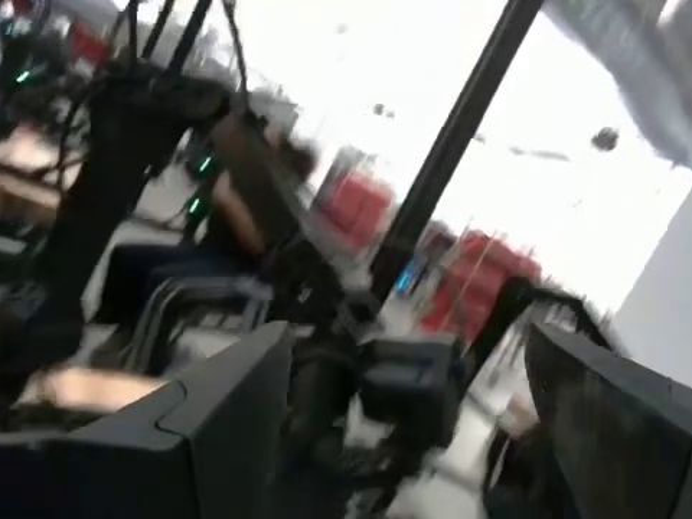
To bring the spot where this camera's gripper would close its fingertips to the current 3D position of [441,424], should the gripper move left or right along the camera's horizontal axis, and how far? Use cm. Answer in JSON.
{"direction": "right", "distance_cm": 4.7}

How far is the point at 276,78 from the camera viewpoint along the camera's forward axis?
4.684 meters

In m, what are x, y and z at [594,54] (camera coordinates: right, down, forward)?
(1.444, -1.192, 2.623)

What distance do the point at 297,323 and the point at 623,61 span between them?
10.419 ft

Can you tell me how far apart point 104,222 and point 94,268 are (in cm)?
5.0

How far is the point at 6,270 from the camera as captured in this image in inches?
91.07

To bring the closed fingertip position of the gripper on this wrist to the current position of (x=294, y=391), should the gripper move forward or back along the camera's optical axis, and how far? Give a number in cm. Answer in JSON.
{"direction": "forward", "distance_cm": 22.6}

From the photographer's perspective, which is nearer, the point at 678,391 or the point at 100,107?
the point at 678,391

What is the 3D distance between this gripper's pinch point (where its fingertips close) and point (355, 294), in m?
0.243

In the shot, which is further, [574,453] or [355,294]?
[355,294]

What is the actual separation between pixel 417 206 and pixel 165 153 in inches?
12.10

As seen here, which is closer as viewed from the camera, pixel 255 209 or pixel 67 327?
pixel 255 209

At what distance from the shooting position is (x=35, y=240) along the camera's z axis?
246.1 cm

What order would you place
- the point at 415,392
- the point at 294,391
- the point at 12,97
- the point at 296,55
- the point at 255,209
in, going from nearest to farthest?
the point at 415,392 → the point at 294,391 → the point at 255,209 → the point at 12,97 → the point at 296,55

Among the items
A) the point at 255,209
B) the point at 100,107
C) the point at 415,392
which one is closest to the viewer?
the point at 415,392

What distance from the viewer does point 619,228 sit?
3.708m

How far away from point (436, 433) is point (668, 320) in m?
3.351

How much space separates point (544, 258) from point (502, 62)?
3.797 meters

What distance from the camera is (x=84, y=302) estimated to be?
476 mm

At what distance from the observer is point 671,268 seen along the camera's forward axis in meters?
3.047

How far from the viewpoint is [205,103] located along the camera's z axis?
404 mm

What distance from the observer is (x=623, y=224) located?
145.64 inches

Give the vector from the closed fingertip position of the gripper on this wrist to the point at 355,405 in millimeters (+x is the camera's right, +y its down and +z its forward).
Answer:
(-9, 86, 228)

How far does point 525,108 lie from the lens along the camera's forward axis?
13.664 feet

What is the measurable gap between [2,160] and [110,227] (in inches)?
49.73

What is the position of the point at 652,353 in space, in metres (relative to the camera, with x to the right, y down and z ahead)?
(2.007, 0.619, 2.926)

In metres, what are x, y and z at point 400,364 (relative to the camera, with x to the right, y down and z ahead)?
(0.038, 0.073, 0.324)
